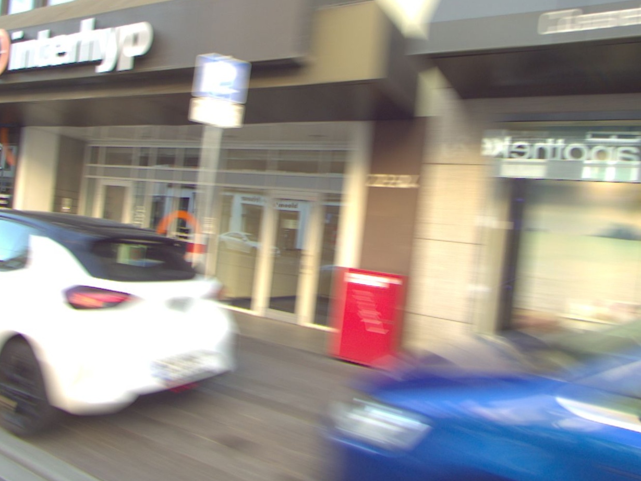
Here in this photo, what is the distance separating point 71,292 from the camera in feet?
10.7

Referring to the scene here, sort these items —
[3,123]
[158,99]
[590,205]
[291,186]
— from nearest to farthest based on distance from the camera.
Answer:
1. [590,205]
2. [158,99]
3. [291,186]
4. [3,123]

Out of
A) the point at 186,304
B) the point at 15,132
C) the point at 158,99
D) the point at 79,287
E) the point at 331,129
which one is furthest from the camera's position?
the point at 15,132

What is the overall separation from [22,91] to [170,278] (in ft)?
19.2

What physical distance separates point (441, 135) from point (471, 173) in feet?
1.93

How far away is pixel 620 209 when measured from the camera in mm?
5763

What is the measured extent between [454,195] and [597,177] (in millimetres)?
1438

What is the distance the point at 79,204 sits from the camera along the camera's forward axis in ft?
37.7

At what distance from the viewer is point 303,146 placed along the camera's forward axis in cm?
883

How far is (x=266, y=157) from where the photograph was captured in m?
10.1

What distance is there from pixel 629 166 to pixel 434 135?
2.01m

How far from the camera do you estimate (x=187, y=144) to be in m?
10.0

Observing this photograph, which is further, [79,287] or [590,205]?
[590,205]

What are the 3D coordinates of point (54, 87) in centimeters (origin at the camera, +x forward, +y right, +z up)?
(737, -390, 216)

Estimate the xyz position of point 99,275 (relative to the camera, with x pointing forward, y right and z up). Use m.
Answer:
(3.47, -1.52, -0.23)

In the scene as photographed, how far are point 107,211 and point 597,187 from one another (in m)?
10.6

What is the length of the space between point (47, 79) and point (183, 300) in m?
5.16

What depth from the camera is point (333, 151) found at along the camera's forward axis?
8633mm

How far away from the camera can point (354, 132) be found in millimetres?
7327

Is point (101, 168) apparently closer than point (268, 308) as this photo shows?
No

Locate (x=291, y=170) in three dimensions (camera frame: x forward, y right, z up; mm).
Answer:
(11099, -635, 1443)

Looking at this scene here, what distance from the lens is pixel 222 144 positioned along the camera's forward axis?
9.69 metres

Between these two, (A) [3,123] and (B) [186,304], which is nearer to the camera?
(B) [186,304]
